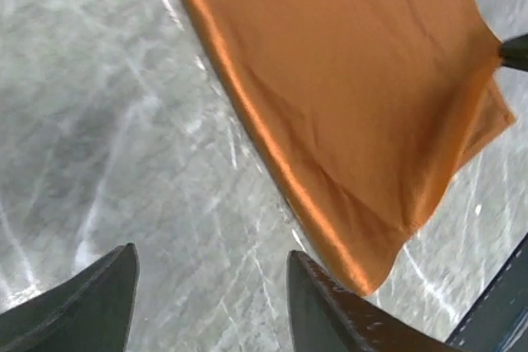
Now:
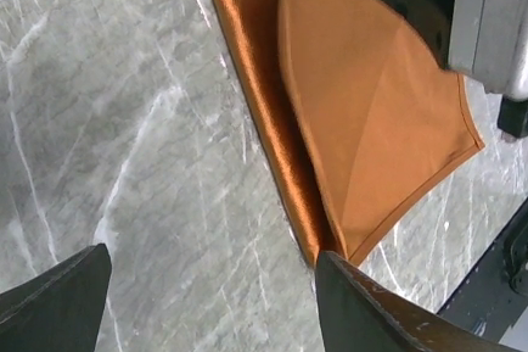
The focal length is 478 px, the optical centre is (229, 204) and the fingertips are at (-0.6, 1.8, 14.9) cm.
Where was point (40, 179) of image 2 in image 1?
[11, 209]
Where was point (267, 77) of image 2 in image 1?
[251, 75]
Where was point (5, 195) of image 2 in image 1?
out of view
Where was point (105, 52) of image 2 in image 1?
[67, 71]
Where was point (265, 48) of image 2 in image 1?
[245, 43]
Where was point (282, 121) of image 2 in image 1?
[273, 119]
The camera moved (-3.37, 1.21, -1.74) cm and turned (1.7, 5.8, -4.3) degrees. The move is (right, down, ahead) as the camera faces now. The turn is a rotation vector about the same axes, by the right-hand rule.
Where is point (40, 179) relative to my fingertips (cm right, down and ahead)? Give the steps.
Same point in image 1: (11, 209)
Lens distortion: small
Corrected for the turn = (11, 209) rotated by (-1.7, -5.8, 4.3) degrees = (-51, 205)
Shift in x = -51 - 40 = -91 px
Pixels from centre = -51 - 229 = -280 px
Depth = (focal length · move right - pixels from centre · move ahead) / shift = (478 · (-3.37) - (-280) · (-1.74)) / (-91) = (-1610.86 - 487.2) / (-91) = -2098.06 / (-91) = 23.1 cm
Right of the camera = (x - centre x) · depth / focal length = (40 - 229) · 23.1 / 478 = -9.1 cm
Down from the camera = (y - centre y) · depth / focal length = (179 - 204) · 23.1 / 478 = -1.2 cm
From the fingertips = (right, down, depth) - fingertips = (-9.1, -1.2, 23.1) - (-0.6, 1.8, 14.9) = (-8.5, -3.0, 8.2) cm
Would closing now pinch that exact spot? no
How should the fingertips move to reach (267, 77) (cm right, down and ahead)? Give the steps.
Same point in image 1: (251, 75)
Lens distortion: small
Corrected for the turn = (251, 75) rotated by (-1.7, -5.8, 4.3) degrees = (212, 90)
Shift in x = 212 - 267 = -55 px
Pixels from centre = 212 - 229 = -17 px
Depth = (focal length · move right - pixels from centre · move ahead) / shift = (478 · (-3.37) - (-17) · (-1.74)) / (-55) = (-1610.86 - 29.58) / (-55) = -1640.44 / (-55) = 29.8 cm
Right of the camera = (x - centre x) · depth / focal length = (267 - 229) · 29.8 / 478 = 2.4 cm
Down from the camera = (y - centre y) · depth / focal length = (77 - 204) · 29.8 / 478 = -7.9 cm
From the fingertips = (right, down, depth) - fingertips = (2.4, -7.9, 29.8) - (-0.6, 1.8, 14.9) = (3.0, -9.7, 14.9) cm
Would closing now pinch that exact spot? no
